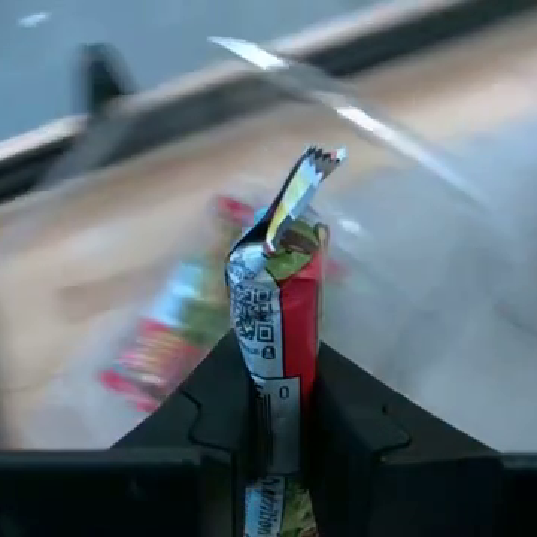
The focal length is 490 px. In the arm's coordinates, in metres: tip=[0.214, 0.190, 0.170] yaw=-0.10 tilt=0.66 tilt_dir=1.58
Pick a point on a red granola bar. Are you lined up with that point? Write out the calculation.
Red granola bar: at (278, 322)
Going straight down, the gripper lands at: (278, 356)
Gap right in the image ≈ 0.000 m
Gap up in the image ≈ 0.001 m
Image right, in the arm's axes = (cos(yaw), sin(yaw)) = (cos(-0.10), sin(-0.10)) = (0.995, -0.100)
Image up, in the arm's axes = (-sin(yaw), cos(yaw)) = (0.100, 0.995)
Move = gap right × image right + gap up × image up = 0.000 × (0.995, -0.100) + 0.001 × (0.100, 0.995) = (0.000, 0.001) m
Target = tip + move = (0.214, 0.190) + (0.000, 0.001) = (0.214, 0.191) m
Length of the move = √(0.000² + 0.001²) = 0.001 m
Lined up (within 0.02 m)? 0.001 < 0.02, so yes
